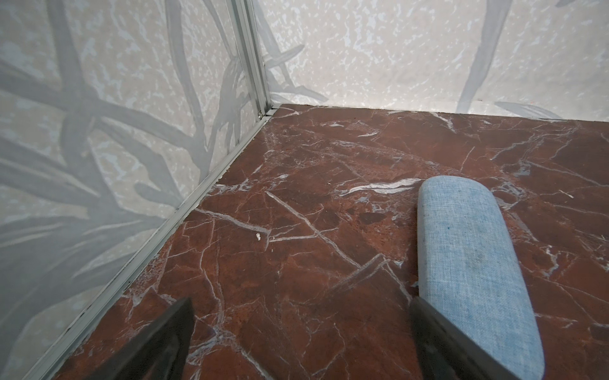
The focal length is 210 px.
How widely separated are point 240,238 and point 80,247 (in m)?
0.178

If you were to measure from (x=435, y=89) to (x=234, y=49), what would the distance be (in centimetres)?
37.0

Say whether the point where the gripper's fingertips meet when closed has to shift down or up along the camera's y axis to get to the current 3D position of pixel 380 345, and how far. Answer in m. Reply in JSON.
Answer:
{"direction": "down", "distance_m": 0.053}

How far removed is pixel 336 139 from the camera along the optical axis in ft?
1.105

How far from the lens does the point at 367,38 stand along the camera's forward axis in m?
0.359

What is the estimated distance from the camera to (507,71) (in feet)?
1.072

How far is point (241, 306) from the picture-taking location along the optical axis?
0.595 ft

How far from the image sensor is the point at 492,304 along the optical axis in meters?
0.131

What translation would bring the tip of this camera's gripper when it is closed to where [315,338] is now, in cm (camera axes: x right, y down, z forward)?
(1.0, 5.4, 6.6)

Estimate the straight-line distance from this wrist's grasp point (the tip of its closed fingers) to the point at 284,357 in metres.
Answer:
0.088

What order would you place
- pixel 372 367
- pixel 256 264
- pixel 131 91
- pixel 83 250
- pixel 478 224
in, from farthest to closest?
pixel 131 91
pixel 83 250
pixel 256 264
pixel 478 224
pixel 372 367

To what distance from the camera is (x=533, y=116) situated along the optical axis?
1.137ft

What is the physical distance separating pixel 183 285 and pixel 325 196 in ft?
0.551

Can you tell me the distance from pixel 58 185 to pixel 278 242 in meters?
0.224

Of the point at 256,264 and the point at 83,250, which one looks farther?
the point at 83,250

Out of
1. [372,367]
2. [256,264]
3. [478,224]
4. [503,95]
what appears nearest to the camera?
[372,367]

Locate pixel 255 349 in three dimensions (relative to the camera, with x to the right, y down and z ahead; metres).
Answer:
(-0.036, 0.112, 0.160)

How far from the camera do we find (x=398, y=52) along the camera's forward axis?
35.7cm

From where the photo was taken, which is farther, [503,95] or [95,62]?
[503,95]

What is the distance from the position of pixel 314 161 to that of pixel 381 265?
0.161 meters

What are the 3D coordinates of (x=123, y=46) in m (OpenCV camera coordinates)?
(-0.205, -0.152, 0.243)

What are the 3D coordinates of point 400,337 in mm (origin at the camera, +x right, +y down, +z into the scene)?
(71, 100, 155)

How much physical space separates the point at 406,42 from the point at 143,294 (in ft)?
1.537

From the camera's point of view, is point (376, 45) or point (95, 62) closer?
point (95, 62)

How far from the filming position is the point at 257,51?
416mm

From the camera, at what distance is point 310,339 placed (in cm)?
16.0

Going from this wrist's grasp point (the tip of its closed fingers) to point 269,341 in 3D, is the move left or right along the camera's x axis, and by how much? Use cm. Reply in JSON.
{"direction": "left", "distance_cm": 2.5}
